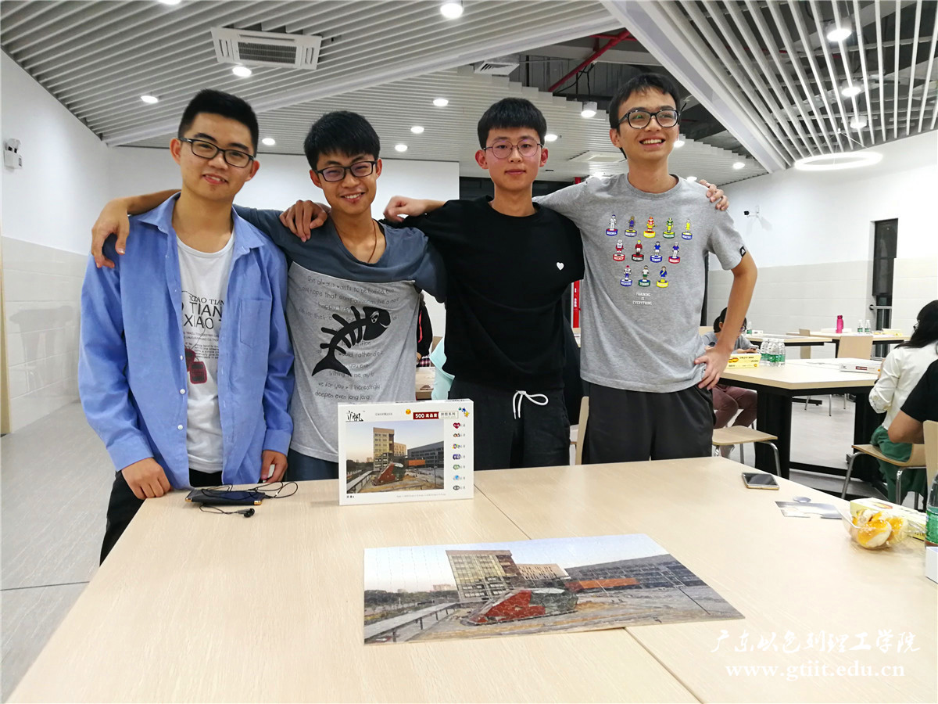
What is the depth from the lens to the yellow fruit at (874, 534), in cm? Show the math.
Edge pixels: (857, 532), (891, 532)
True span across the view ≈ 6.2 cm
Span in pixels = 891 − 857 = 34 px
Focal length ≈ 730 px
Distance from the camera = focal length × true span / span in pixels = 730 × 6.2 / 34 = 133.1 cm
